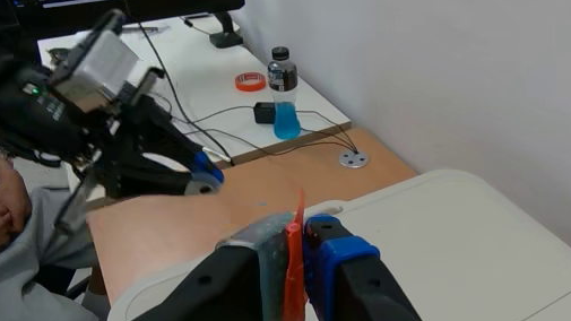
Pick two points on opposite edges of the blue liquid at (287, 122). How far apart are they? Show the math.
Physical size ~ 9.0 cm
Edge pixels: (287, 103), (287, 138)
Apparent size = 138 - 103 = 35 px
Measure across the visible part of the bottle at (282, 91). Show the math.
Physical size ~ 23.0 cm
Edge pixels: (281, 46), (285, 138)
Apparent size = sqrt((285 - 281)**2 + (138 - 46)**2) = 92 px
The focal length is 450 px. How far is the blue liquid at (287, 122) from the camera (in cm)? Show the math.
Depth = focal length * physical size / apparent size = 450 * 9.0 / 35 = 115.7 cm
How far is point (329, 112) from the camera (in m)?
1.231
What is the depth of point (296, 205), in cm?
96.8
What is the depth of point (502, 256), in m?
0.576
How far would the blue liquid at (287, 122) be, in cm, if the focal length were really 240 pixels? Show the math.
Depth = focal length * physical size / apparent size = 240 * 9.0 / 35 = 61.7 cm
